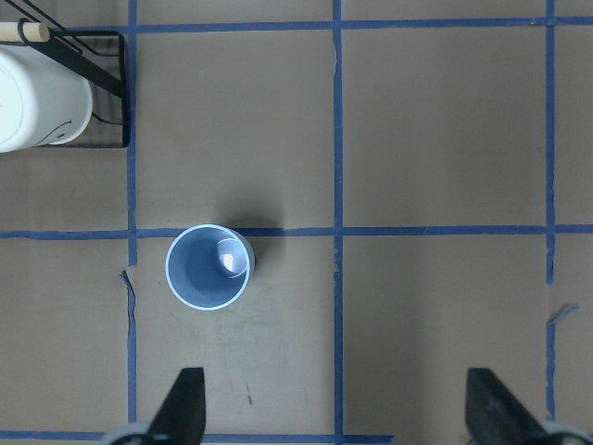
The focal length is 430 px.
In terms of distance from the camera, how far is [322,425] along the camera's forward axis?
1.631 ft

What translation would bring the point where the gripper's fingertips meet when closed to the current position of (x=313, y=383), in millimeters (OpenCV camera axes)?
(5, 127, 338)

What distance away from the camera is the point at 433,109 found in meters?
0.494

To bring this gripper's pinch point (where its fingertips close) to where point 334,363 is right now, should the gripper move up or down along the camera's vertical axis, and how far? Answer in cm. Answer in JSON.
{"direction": "down", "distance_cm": 10.4}

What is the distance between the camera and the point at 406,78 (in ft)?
1.626

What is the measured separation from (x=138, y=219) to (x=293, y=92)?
0.235 meters

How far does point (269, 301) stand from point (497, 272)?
0.264 metres

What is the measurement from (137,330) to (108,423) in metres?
0.115

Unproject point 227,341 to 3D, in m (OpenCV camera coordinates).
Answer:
(-0.083, 0.137, 0.502)

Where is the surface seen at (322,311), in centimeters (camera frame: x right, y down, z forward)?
(2.8, 10.2, 49.8)

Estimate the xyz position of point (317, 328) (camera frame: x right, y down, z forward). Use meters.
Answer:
(0.021, 0.121, 0.498)

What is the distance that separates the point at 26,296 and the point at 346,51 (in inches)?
18.69

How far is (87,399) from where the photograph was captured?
0.507 metres

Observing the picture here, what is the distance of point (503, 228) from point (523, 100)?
14.8 cm

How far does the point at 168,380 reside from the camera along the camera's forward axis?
0.504 meters

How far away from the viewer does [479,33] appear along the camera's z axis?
49.3 centimetres

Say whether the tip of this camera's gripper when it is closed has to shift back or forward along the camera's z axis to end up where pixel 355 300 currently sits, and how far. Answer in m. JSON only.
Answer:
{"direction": "forward", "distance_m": 0.336}

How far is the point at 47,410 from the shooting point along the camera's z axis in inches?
20.02

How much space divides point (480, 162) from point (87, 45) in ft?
1.554

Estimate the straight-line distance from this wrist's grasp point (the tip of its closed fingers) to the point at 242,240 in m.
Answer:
0.282

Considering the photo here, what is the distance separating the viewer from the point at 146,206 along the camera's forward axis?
50.6 centimetres

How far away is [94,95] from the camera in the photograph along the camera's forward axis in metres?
0.500
